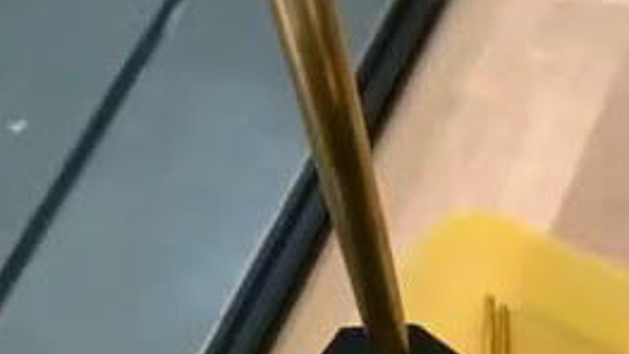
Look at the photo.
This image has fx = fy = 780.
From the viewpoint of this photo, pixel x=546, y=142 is 357 millimeters away.
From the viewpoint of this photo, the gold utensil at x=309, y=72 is 72 millimeters away.
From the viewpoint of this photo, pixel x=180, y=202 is 1636 millimeters away.
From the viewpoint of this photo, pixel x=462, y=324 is 312 millimeters away.
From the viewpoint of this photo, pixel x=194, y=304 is 1478 millimeters away.
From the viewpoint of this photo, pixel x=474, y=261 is 289 millimeters away.
